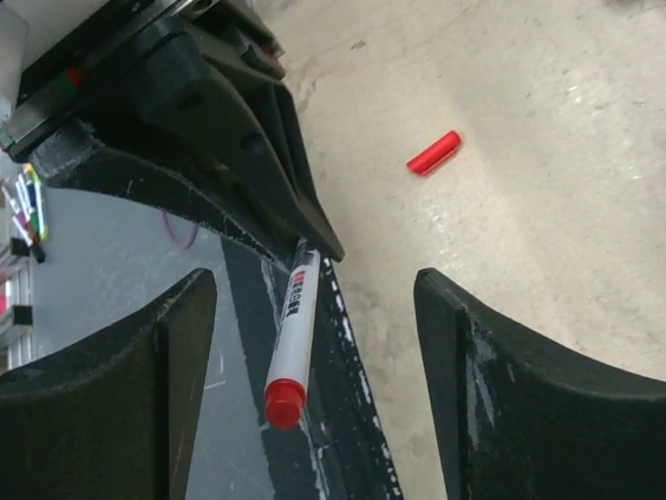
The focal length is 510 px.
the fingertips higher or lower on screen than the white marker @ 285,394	Higher
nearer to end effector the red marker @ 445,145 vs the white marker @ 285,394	The white marker
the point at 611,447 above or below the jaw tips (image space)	Below
